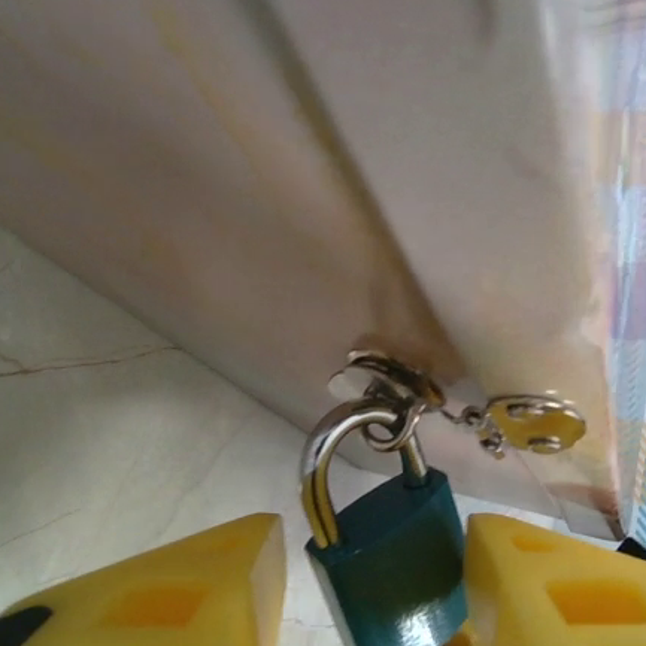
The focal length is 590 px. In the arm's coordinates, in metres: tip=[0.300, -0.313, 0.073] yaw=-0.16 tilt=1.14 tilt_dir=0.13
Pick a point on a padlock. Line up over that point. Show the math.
Padlock: pixel (387, 552)
Going straight down, the gripper lands at: (375, 544)
Offset right in the image ≈ -0.002 m
Offset up in the image ≈ 0.001 m
Image right, in the arm's axes = (cos(yaw), sin(yaw)) = (cos(-0.16), sin(-0.16)) = (0.987, -0.159)
Image up, in the arm's axes = (-sin(yaw), cos(yaw)) = (0.159, 0.987)
Move = offset right × image right + offset up × image up = -0.002 × (0.987, -0.159) + 0.001 × (0.159, 0.987) = (-0.002, 0.001) m
New position = tip + move = (0.300, -0.313) + (-0.002, 0.001) = (0.298, -0.312) m
Length of the move = √((-0.002)² + 0.001²) = 0.002 m
Lined up before the move (within 0.02 m)? 0.002 < 0.02, so yes
